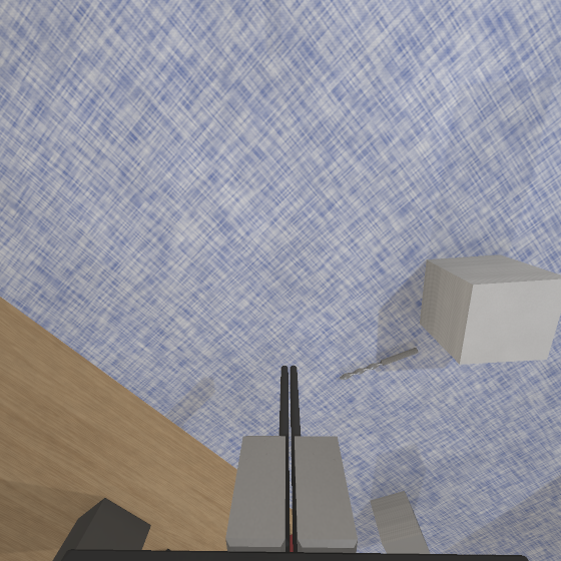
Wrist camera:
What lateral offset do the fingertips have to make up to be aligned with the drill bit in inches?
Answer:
Probably 2.9 inches right.
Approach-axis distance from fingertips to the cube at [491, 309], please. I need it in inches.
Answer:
About 1.1 inches.
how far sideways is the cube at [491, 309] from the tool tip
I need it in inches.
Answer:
From here, 4.2 inches right.
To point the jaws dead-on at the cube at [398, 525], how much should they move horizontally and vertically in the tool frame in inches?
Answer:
Slide 3.9 inches right and 7.9 inches down.
